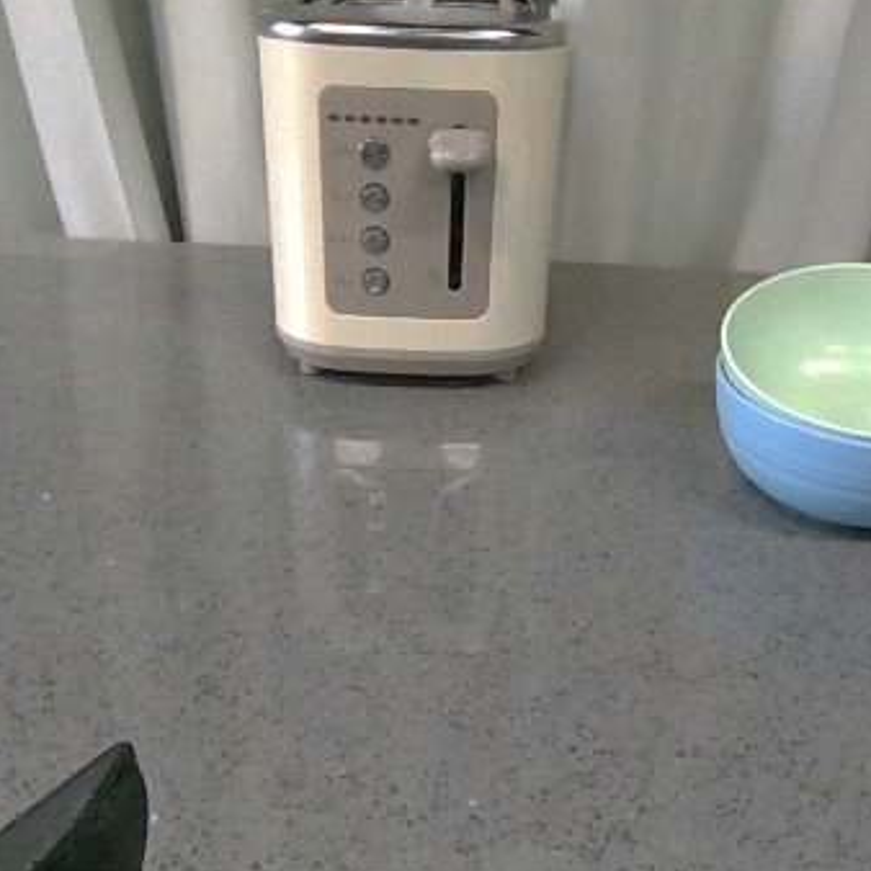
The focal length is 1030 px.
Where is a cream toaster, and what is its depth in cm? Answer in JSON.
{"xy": [408, 94], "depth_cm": 47.6}
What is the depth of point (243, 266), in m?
0.747
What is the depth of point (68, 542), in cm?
42.4
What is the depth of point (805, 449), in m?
0.415
